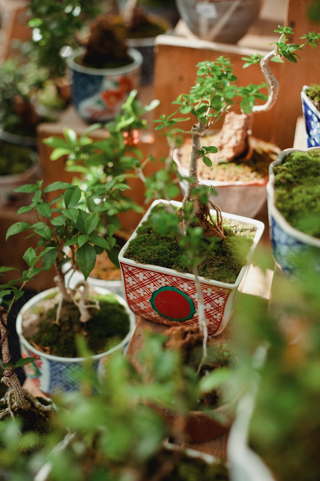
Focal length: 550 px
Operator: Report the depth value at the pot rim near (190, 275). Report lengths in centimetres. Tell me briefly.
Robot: The pot rim near (190, 275) sits 35.6 centimetres from the camera.
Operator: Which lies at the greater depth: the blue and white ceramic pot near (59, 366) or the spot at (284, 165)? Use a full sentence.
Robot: Between the blue and white ceramic pot near (59, 366) and the spot at (284, 165), the greater distance from the camera belongs to the blue and white ceramic pot near (59, 366).
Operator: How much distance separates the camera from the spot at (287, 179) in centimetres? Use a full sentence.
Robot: The estimated depth of the spot at (287, 179) from the camera is 33.8 centimetres.
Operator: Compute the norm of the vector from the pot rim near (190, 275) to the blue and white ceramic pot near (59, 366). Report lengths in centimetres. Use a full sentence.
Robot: The pot rim near (190, 275) and the blue and white ceramic pot near (59, 366) are 14.9 centimetres apart.
